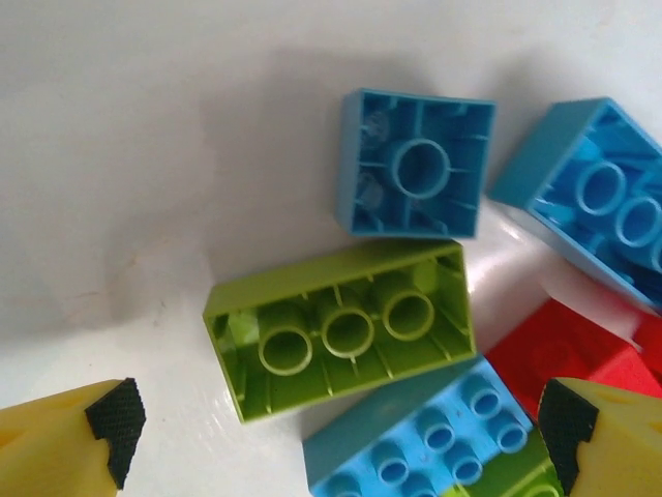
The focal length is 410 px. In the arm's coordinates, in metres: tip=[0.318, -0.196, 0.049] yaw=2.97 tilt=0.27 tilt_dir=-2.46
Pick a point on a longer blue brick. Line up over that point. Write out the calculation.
Longer blue brick: pixel (601, 198)
Going straight down, the gripper lands at: (328, 367)
Error right in the picture ≈ 0.071 m
Error up in the picture ≈ 0.043 m
Picture right, in the arm's axes = (cos(yaw), sin(yaw)) = (cos(2.97), sin(2.97)) = (-0.985, 0.171)
Picture up, in the arm's axes = (-sin(yaw), cos(yaw)) = (-0.171, -0.985)
Move = error right * picture right + error up * picture up = 0.071 * (-0.985, 0.171) + 0.043 * (-0.171, -0.985) = (-0.077, -0.030) m
New position = tip + move = (0.318, -0.196) + (-0.077, -0.030) = (0.241, -0.226) m
Length of the move = sqrt((-0.077)^2 + (-0.030)^2) = 0.083 m
Already lined up (within 0.02 m)? 0.083 >= 0.02, so no
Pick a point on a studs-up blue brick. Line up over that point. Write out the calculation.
Studs-up blue brick: pixel (423, 435)
Going straight down, the gripper lands at: (328, 367)
Error right in the picture ≈ 0.025 m
Error up in the picture ≈ -0.021 m
Picture right, in the arm's axes = (cos(yaw), sin(yaw)) = (cos(2.97), sin(2.97)) = (-0.985, 0.171)
Picture up, in the arm's axes = (-sin(yaw), cos(yaw)) = (-0.171, -0.985)
Move = error right * picture right + error up * picture up = 0.025 * (-0.985, 0.171) + (-0.021) * (-0.171, -0.985) = (-0.021, 0.025) m
New position = tip + move = (0.318, -0.196) + (-0.021, 0.025) = (0.297, -0.171) m
Length of the move = sqrt((-0.021)^2 + 0.025^2) = 0.033 m
Already lined up (within 0.02 m)? 0.033 >= 0.02, so no
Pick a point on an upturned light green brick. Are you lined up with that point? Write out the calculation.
Upturned light green brick: pixel (342, 326)
Going straight down, the gripper lands at: (328, 367)
Error right in the picture ≈ 0.004 m
Error up in the picture ≈ 0.011 m
Picture right, in the arm's axes = (cos(yaw), sin(yaw)) = (cos(2.97), sin(2.97)) = (-0.985, 0.171)
Picture up, in the arm's axes = (-sin(yaw), cos(yaw)) = (-0.171, -0.985)
Move = error right * picture right + error up * picture up = 0.004 * (-0.985, 0.171) + 0.011 * (-0.171, -0.985) = (-0.006, -0.010) m
New position = tip + move = (0.318, -0.196) + (-0.006, -0.010) = (0.312, -0.206) m
Length of the move = sqrt((-0.006)^2 + (-0.010)^2) = 0.012 m
Lined up (within 0.02 m)? 0.012 < 0.02, so yes
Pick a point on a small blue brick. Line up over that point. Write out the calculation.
Small blue brick: pixel (416, 166)
Going straight down, the gripper lands at: (328, 367)
Error right in the picture ≈ 0.023 m
Error up in the picture ≈ 0.052 m
Picture right, in the arm's axes = (cos(yaw), sin(yaw)) = (cos(2.97), sin(2.97)) = (-0.985, 0.171)
Picture up, in the arm's axes = (-sin(yaw), cos(yaw)) = (-0.171, -0.985)
Move = error right * picture right + error up * picture up = 0.023 * (-0.985, 0.171) + 0.052 * (-0.171, -0.985) = (-0.032, -0.047) m
New position = tip + move = (0.318, -0.196) + (-0.032, -0.047) = (0.286, -0.243) m
Length of the move = sqrt((-0.032)^2 + (-0.047)^2) = 0.057 m
Already lined up (within 0.02 m)? 0.057 >= 0.02, so no
